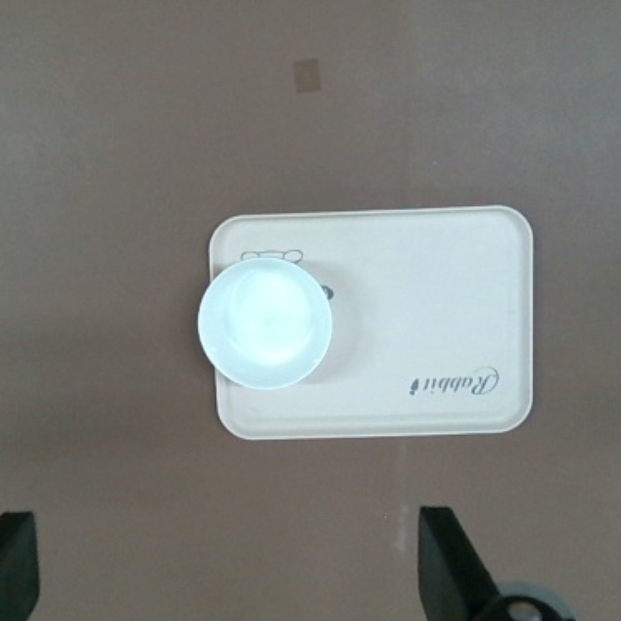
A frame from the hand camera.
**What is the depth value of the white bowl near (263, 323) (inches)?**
Approximately 24.1 in.

